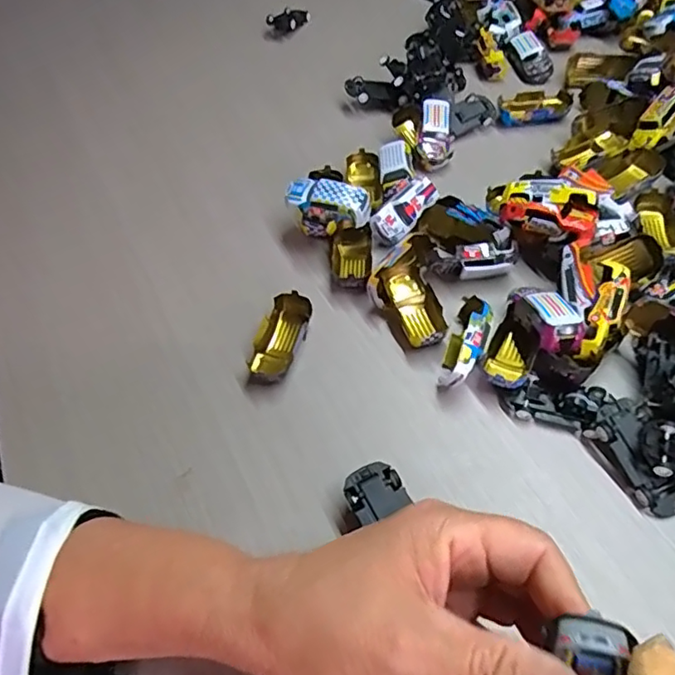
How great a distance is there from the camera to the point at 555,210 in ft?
1.276

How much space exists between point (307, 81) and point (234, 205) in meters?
0.426

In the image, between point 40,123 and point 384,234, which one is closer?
point 384,234

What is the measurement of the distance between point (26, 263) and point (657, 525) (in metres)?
1.618

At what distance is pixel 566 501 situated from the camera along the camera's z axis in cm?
31.8

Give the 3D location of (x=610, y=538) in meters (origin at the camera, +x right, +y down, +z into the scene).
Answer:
(0.144, 0.106, 0.305)

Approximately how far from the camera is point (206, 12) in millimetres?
1093

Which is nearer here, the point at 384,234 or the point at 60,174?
the point at 384,234

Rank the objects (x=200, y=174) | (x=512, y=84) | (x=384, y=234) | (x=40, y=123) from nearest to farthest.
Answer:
(x=384, y=234) < (x=512, y=84) < (x=40, y=123) < (x=200, y=174)

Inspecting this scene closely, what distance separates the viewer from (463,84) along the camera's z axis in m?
0.553

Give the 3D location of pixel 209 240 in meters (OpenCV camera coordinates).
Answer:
(-0.362, -0.275, 1.631)

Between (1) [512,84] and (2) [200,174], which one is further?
(2) [200,174]

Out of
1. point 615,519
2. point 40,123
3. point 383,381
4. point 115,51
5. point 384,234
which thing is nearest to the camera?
point 615,519

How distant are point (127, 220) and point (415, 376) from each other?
1.312 meters

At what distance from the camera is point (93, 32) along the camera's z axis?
3.377 feet

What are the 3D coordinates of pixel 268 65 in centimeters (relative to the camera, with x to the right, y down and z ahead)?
(-15.5, -61.1, 129.6)

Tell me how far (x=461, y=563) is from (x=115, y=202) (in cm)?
143.5

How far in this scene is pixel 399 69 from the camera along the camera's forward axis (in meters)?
0.546

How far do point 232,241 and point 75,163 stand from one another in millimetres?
493

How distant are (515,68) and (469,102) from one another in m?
0.088

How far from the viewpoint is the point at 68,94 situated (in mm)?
1183

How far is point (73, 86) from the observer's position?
3.794 ft

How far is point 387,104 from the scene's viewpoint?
21.28 inches
